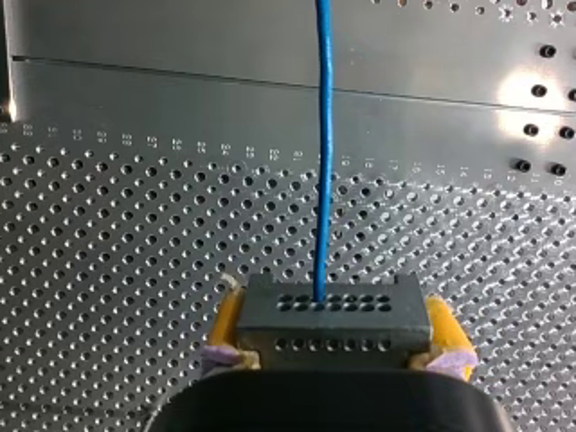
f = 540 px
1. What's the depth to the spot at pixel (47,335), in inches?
The camera is 20.1 inches from the spot at pixel (47,335).
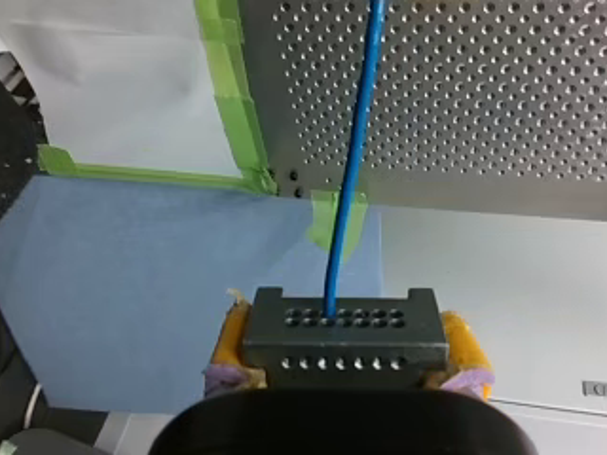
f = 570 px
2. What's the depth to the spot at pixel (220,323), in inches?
The camera is 37.5 inches from the spot at pixel (220,323).
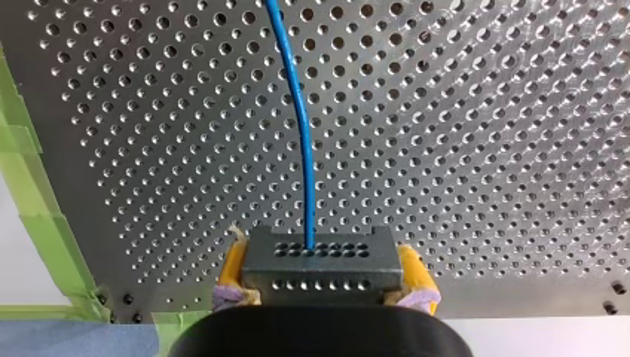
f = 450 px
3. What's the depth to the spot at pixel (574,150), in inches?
The camera is 14.2 inches from the spot at pixel (574,150).
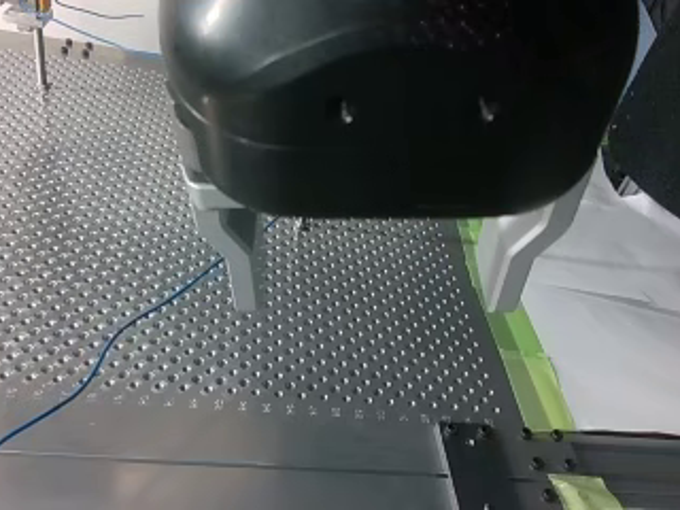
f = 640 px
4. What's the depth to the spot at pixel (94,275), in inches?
The camera is 24.1 inches from the spot at pixel (94,275).
